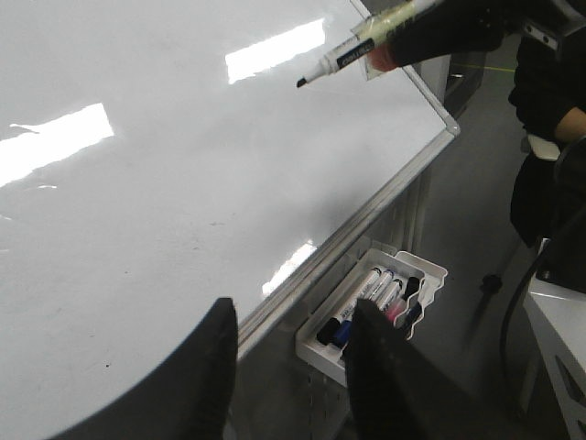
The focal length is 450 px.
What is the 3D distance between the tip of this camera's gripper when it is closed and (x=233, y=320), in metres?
0.017

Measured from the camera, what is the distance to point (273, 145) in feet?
1.413

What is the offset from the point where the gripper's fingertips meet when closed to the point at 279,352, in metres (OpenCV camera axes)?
(-0.015, 0.130, 0.375)

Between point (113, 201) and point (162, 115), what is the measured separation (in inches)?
3.57

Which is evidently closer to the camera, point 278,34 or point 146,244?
point 146,244

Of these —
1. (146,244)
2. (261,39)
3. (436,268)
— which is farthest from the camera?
(436,268)

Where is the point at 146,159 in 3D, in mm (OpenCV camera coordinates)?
(-113, -32, 347)

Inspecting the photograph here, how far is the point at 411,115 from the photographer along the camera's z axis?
595mm

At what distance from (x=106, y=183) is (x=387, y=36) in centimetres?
21.8

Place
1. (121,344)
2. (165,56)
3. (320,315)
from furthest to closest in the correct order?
(320,315), (165,56), (121,344)

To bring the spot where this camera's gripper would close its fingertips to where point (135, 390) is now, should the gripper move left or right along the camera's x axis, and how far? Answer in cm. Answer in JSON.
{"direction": "left", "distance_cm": 2.5}

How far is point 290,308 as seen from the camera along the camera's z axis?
0.357 meters

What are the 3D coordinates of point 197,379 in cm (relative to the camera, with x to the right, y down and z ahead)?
(-1.8, 3.3, 8.5)

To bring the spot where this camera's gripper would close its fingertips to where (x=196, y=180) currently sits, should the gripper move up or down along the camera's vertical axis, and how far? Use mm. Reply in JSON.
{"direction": "up", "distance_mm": 51}

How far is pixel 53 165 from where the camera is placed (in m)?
0.306

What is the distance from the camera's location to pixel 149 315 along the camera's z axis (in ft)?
0.978

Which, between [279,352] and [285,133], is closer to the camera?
[285,133]

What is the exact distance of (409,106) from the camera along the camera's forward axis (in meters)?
0.603

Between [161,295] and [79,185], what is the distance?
93 millimetres

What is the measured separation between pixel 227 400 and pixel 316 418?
22.83 inches

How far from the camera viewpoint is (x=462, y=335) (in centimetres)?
141.2

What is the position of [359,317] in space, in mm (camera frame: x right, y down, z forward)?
(16, 28, 110)

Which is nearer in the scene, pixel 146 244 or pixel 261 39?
pixel 146 244

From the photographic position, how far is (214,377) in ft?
0.328

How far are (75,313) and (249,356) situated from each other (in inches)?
4.76

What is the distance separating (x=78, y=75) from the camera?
1.134 feet

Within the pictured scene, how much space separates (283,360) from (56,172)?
31.7cm
